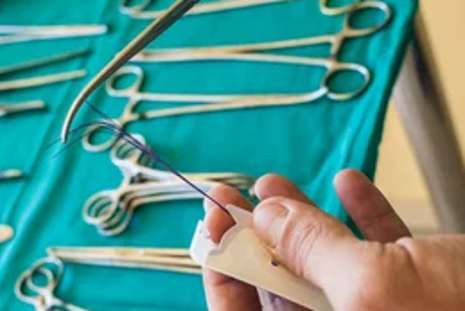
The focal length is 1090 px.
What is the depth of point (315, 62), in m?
0.729
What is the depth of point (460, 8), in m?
0.938
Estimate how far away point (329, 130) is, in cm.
70.1
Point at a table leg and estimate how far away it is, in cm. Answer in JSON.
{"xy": [435, 137], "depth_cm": 87.5}
